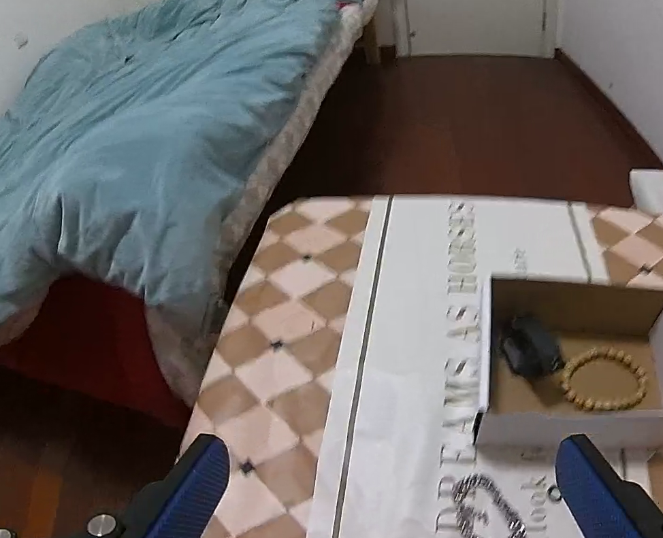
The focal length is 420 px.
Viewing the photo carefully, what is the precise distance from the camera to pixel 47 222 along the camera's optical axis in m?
0.397

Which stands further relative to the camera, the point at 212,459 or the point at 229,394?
the point at 229,394

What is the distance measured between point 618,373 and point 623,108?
1581 mm

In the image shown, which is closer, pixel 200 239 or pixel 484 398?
pixel 484 398

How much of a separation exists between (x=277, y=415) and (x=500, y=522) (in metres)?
0.200

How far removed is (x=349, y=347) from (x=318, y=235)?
16.4 cm

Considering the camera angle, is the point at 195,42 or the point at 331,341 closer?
the point at 331,341

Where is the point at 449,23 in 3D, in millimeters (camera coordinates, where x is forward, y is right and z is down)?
(2011, 606, -1416)

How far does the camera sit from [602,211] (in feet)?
1.431

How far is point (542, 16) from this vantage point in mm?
1837

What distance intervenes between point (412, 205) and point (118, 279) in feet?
1.157

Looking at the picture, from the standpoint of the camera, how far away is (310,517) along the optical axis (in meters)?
0.272

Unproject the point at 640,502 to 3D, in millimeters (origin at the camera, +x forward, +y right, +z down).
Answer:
(61, 65, 49)

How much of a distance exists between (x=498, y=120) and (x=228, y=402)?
61.19 inches

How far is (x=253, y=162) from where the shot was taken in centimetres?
62.5

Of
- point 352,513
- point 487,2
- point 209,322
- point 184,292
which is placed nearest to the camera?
point 352,513

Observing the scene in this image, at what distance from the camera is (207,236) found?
46.5 cm

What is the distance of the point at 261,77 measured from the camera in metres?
0.661

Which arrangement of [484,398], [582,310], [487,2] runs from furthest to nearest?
[487,2], [582,310], [484,398]

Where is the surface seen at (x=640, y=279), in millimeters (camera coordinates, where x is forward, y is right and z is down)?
(356, 324, 3)

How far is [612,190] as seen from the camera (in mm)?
1123

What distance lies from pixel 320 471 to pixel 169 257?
0.872ft

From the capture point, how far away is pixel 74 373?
0.638m
